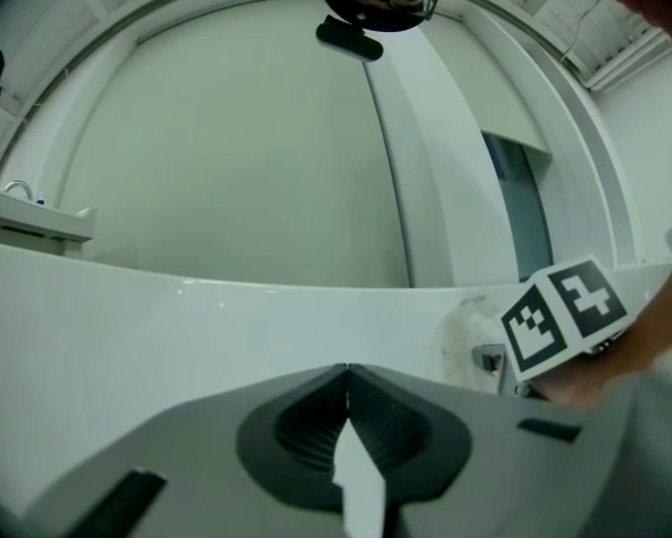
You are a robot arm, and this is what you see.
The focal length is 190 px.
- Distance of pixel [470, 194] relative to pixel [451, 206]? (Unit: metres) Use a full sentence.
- Pixel [451, 206] and pixel [470, 194] sit about 0.069 m from each other.
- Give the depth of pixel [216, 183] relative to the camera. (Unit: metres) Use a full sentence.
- The estimated depth of pixel [216, 183] from the camera is 0.420 m.
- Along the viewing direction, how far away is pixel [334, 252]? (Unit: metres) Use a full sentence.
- Along the camera's viewing axis, pixel [334, 252] is 0.438 m out.
